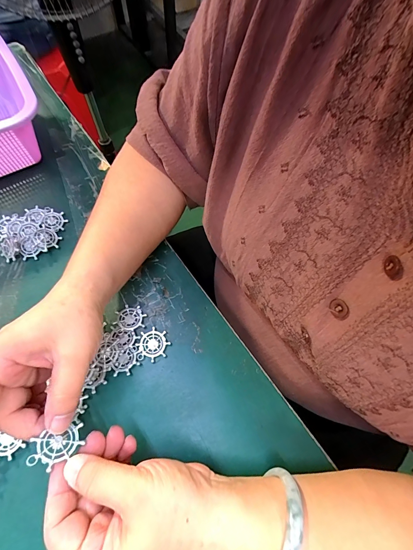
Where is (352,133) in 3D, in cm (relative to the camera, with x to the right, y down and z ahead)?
(8.7, -8.4, 16.4)

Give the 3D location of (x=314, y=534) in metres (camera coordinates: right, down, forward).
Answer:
(0.069, 0.166, 0.176)

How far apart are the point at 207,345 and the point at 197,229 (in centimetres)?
28.4

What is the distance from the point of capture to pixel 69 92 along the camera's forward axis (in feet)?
2.650

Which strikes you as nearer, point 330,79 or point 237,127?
point 330,79

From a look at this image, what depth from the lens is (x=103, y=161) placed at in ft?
1.264

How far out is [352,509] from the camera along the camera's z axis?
7.24 inches

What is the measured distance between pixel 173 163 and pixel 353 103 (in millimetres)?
165

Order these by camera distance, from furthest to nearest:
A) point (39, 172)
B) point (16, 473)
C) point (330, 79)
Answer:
point (39, 172) > point (16, 473) > point (330, 79)

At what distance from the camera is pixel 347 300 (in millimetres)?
189

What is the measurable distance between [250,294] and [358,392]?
116 millimetres

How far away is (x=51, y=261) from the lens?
0.316 m

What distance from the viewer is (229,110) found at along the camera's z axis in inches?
7.96

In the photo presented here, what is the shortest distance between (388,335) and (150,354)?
0.199m

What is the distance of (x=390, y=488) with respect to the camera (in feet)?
0.655

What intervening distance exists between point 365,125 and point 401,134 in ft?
0.066

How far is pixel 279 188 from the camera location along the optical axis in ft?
0.660

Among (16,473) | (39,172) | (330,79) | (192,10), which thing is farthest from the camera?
(192,10)

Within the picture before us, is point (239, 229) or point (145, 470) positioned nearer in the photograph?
point (145, 470)

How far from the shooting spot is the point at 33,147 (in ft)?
1.122

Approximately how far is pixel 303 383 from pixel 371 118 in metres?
0.252

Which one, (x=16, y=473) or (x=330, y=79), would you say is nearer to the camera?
(x=330, y=79)

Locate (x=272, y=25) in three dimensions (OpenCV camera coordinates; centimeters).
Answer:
(4.0, -15.1, 16.7)
